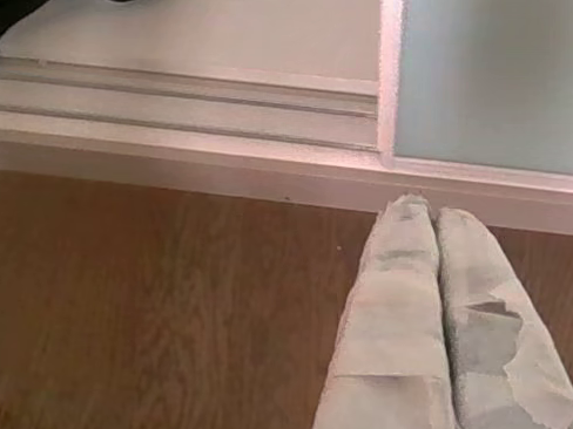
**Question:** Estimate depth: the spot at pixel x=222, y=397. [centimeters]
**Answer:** It's about 70.5 centimeters away.

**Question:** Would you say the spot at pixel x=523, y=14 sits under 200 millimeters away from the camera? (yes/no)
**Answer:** no

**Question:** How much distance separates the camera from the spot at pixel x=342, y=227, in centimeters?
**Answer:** It's roughly 78.0 centimeters from the lens.

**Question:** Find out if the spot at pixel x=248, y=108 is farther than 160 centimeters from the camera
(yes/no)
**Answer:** no

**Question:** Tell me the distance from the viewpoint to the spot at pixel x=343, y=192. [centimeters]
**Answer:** Depth: 76.4 centimeters.

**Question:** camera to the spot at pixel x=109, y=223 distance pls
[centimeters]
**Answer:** I'd estimate 80.3 centimeters.

